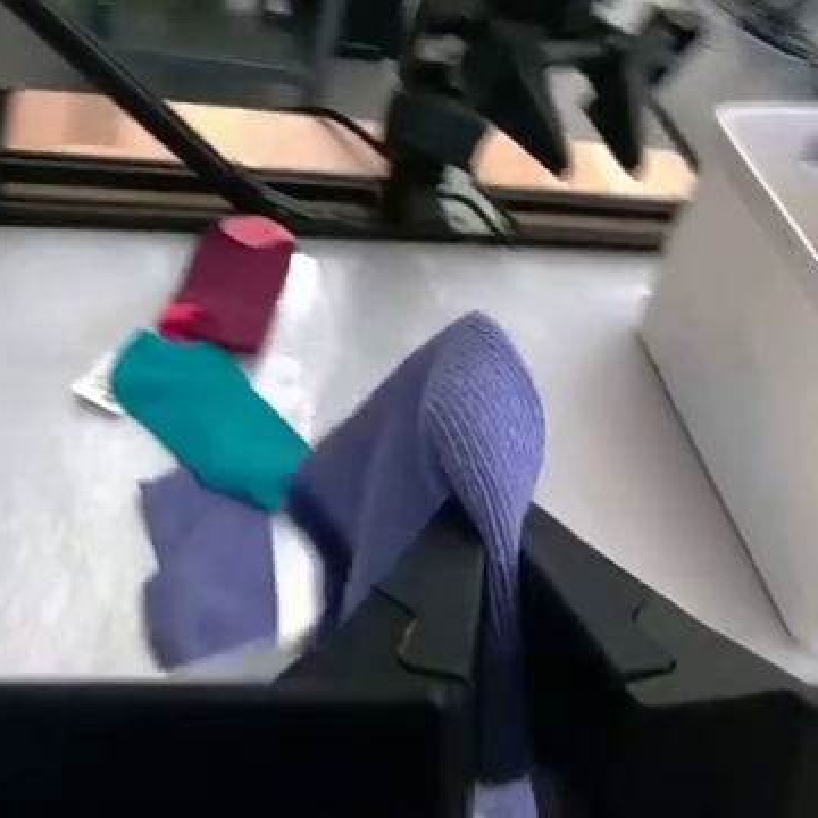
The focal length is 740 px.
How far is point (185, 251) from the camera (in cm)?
61.0
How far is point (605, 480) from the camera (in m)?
0.585
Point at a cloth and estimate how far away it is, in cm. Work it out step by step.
Location: (180, 385)
Endpoints: (175, 454), (246, 381)
Apparent size = sqrt((246 - 175)^2 + (454 - 381)^2) = 102 px
Physical size: about 7.5 cm
Distance = focal length * physical size / apparent size = 740 * 7.5 / 102 = 54.4 cm
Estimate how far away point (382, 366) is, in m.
0.594
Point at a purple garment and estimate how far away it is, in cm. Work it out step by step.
Location: (210, 598)
Endpoints: (207, 489), (211, 652)
Apparent size = sqrt((211 - 207)^2 + (652 - 489)^2) = 163 px
Physical size: about 10.7 cm
Distance = focal length * physical size / apparent size = 740 * 10.7 / 163 = 48.6 cm
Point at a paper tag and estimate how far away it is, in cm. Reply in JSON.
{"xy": [94, 387], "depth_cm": 51.3}
